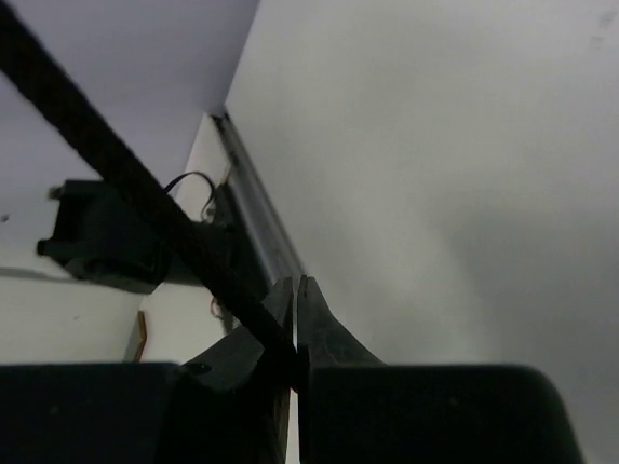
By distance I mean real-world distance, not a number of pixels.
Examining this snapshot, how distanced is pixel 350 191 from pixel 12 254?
0.936 feet

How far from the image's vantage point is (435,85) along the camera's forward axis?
0.679 ft

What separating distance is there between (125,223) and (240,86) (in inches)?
9.67

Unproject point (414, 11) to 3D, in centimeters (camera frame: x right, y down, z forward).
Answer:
(5.7, -12.1, 23.2)

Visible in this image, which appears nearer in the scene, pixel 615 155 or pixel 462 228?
pixel 615 155

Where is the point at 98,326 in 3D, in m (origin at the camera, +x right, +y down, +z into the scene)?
(-0.417, 0.187, 0.841)

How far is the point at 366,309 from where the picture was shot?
0.227 metres

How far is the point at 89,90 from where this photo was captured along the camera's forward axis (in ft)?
1.813

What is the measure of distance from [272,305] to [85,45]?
54.9 cm

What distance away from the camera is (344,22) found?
0.992ft

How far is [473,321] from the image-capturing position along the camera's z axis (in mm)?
166

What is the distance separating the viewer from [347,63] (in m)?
0.288

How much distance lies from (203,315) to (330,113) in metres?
0.286

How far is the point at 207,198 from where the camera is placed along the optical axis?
52.2 cm

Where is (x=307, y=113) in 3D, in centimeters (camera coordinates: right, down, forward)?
(-0.2, -9.1, 33.1)

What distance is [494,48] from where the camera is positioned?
17.9 centimetres

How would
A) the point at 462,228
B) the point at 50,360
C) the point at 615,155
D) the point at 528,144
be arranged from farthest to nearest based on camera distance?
1. the point at 50,360
2. the point at 462,228
3. the point at 528,144
4. the point at 615,155

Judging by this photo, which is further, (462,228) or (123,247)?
(123,247)

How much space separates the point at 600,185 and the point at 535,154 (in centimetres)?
2.7

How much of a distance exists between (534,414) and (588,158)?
0.442ft

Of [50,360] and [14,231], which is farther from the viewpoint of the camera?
[50,360]

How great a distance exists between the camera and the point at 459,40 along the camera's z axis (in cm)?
19.8

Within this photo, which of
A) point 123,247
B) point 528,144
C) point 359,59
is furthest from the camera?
point 123,247
